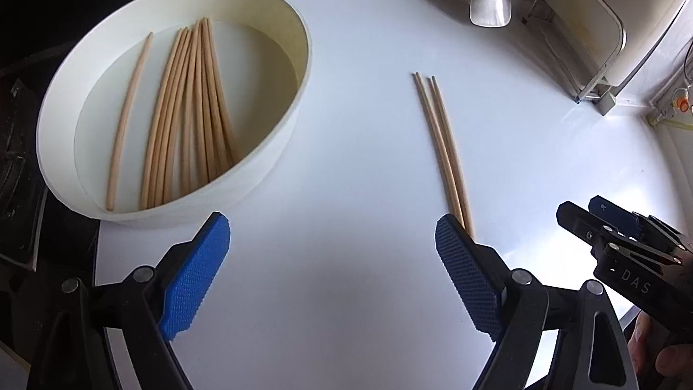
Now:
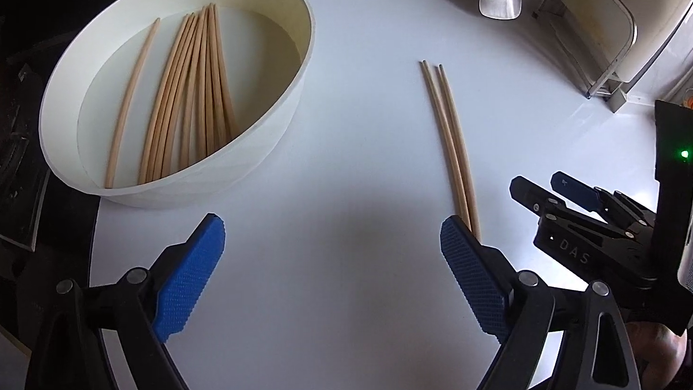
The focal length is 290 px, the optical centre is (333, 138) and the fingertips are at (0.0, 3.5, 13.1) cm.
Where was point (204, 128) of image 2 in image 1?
[204, 150]
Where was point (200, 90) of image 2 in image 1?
[198, 109]
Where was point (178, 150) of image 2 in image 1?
[179, 172]
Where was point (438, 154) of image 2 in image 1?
[432, 164]
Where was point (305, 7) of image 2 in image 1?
[301, 24]
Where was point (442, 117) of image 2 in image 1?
[436, 128]
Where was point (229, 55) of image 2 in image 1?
[225, 73]
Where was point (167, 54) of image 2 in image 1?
[163, 70]
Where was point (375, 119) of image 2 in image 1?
[371, 133]
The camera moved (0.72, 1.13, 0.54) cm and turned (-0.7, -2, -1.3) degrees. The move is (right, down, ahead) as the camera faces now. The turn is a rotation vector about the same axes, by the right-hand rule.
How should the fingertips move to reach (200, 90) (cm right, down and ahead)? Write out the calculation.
Same point in image 1: (198, 109)
Lens distortion: too large to triangulate
Depth by eye: about 24.4 cm
Right of the camera: about -12.1 cm
Down from the camera: about -4.4 cm
From the fingertips = (right, down, depth) - fingertips = (-12.1, -4.4, 24.4) - (0.0, 3.5, 13.1) = (-12.1, -7.9, 11.3) cm
Would closing now pinch that exact spot? no
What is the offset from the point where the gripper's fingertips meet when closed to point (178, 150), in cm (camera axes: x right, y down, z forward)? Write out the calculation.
Same point in image 1: (179, 172)
Lens distortion: large, but it mostly cancels out here
Without the rotation = (179, 172) rotated by (0.7, 2, 1.3) degrees = (191, 165)
Disparity in y = 165 - 150 = 15 px
Pixels from centre = 165 - 138 = 27 px
Depth = (focal length * move down - pixels from centre * move ahead) / disparity = (290 * 1.13 - 27 * 0.54) / 15 = (327.7 - 14.58) / 15 = 313.12 / 15 = 20.9 cm
Right of the camera: about -12.4 cm
Down from the camera: about 1.0 cm
From the fingertips = (right, down, depth) - fingertips = (-12.4, 1.0, 20.9) - (0.0, 3.5, 13.1) = (-12.4, -2.5, 7.8) cm
Would closing now pinch that exact spot? no
